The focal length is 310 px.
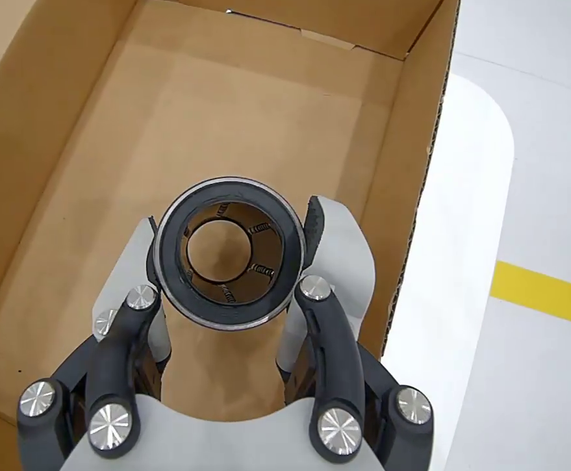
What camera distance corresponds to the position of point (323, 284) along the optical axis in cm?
9.2

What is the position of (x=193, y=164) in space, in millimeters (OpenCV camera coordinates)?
(-62, -44, 197)

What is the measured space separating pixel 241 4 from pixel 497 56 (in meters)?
1.042

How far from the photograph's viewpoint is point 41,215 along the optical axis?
183 millimetres

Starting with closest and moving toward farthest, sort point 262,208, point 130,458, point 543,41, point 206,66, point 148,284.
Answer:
point 130,458 → point 148,284 → point 262,208 → point 206,66 → point 543,41

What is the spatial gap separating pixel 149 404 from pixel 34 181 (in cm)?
18.9

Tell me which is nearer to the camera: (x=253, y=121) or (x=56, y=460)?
(x=56, y=460)

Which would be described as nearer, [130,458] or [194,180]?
[130,458]

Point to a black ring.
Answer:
[230,199]

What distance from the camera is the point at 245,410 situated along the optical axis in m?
0.176

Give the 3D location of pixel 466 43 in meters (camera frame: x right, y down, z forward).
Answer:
(0.524, -0.553, 0.938)

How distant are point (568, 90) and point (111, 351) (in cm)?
129.6

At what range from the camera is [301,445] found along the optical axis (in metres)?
0.061

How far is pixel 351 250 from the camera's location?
104 millimetres

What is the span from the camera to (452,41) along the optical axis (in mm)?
155

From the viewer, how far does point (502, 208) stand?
21.3cm

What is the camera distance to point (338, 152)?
0.207 meters

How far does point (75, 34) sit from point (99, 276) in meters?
0.154
